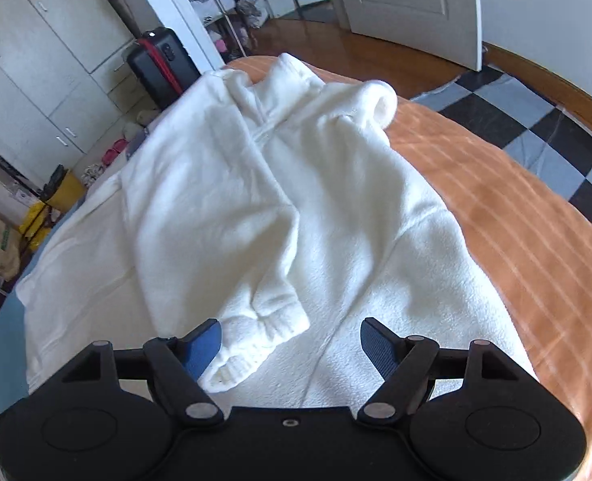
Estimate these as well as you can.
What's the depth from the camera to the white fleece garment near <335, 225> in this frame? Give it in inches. It's 9.7 in away.
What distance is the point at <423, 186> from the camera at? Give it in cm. Roughly 20.5 cm.
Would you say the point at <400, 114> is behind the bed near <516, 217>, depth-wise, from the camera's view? Yep
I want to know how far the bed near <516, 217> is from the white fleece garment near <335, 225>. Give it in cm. I'd say 17.2 cm.
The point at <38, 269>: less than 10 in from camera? Nope
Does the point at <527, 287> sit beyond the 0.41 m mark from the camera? Nope
